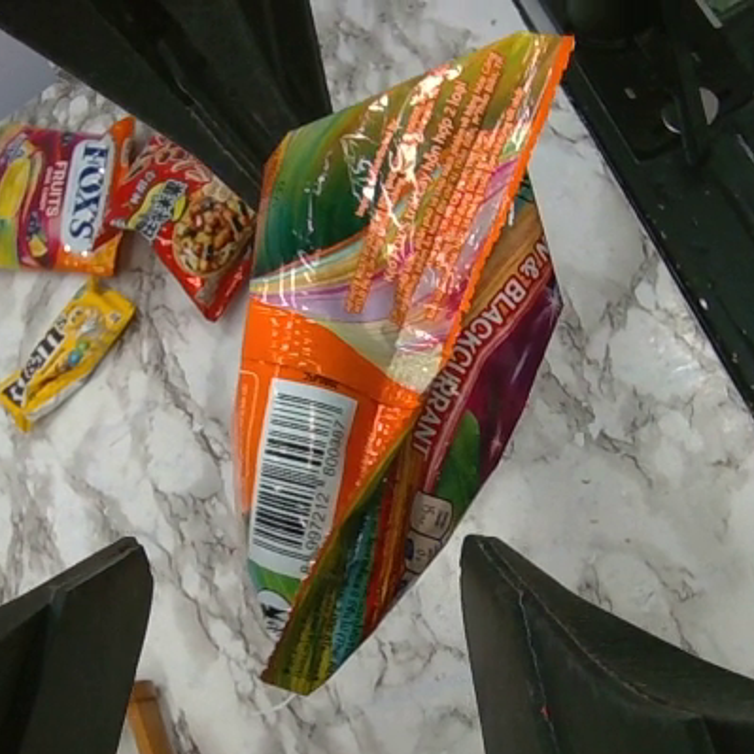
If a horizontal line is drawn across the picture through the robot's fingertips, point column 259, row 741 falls below it.
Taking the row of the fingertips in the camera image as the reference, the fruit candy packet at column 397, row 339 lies above it.
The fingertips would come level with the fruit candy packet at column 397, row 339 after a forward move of 1.1 inches.
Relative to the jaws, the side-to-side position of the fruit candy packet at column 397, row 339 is 0.7 inches to the right.
